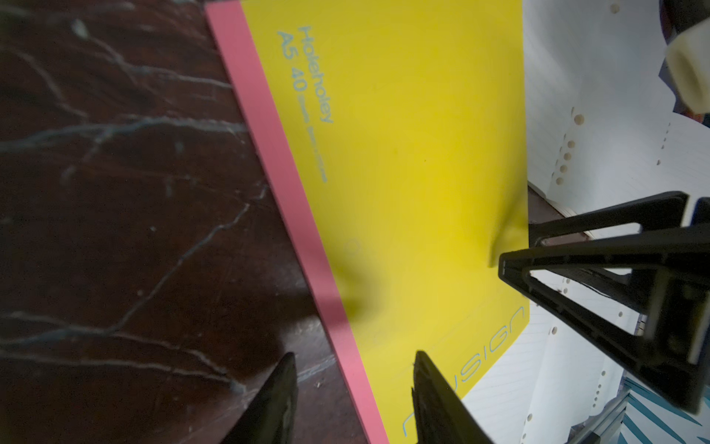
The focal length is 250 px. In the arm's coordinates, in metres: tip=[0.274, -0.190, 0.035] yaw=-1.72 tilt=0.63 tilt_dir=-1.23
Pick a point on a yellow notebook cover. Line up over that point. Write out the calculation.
Yellow notebook cover: pixel (381, 96)
Going straight down, the gripper lands at: (332, 336)
Error right in the image ≈ 0.022 m
Error up in the image ≈ 0.094 m
Image right, in the arm's axes = (cos(yaw), sin(yaw)) = (cos(-1.72), sin(-1.72)) = (-0.149, -0.989)
Image up, in the arm's axes = (-sin(yaw), cos(yaw)) = (0.989, -0.149)
Move = error right * image right + error up * image up = 0.022 * (-0.149, -0.989) + 0.094 * (0.989, -0.149) = (0.090, -0.036) m
Goal = tip + move = (0.274, -0.190) + (0.090, -0.036) = (0.364, -0.226) m
Length of the move = sqrt(0.090^2 + (-0.036)^2) = 0.097 m
Lined up to begin with (within 0.02 m)? 0.097 >= 0.02, so no
